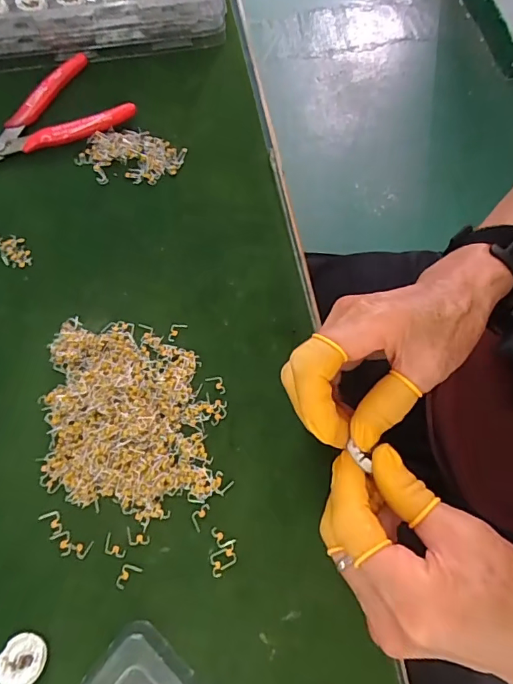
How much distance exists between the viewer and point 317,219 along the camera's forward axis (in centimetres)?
117.6

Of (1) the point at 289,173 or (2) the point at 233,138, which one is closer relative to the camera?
(2) the point at 233,138

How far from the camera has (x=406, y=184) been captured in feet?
3.911

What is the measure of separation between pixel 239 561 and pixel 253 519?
2.4 centimetres

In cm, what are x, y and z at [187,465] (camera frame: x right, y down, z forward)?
(-4.3, 7.4, 30.3)

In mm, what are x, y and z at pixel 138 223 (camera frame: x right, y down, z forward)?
(-91, -91, 346)

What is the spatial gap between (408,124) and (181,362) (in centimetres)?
117.5

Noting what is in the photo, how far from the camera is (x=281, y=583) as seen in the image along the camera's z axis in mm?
293

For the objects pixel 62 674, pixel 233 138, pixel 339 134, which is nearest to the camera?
pixel 62 674

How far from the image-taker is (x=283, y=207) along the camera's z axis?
354mm

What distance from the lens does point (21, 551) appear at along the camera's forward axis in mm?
288

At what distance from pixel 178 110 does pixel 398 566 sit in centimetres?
35.7

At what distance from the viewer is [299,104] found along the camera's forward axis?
4.084 ft

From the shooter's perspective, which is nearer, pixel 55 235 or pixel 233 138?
pixel 55 235

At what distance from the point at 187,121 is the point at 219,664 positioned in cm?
37.3

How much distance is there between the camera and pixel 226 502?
0.991 feet

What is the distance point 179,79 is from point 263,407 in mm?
288

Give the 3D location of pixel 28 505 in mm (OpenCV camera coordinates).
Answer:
(-137, 95, 294)

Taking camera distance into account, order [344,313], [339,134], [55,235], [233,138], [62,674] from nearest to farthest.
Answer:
[344,313] < [62,674] < [55,235] < [233,138] < [339,134]

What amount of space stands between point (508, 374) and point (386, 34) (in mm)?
1354

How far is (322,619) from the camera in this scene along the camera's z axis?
0.289 metres

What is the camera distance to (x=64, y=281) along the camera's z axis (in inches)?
13.07

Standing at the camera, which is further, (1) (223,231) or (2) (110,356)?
(1) (223,231)
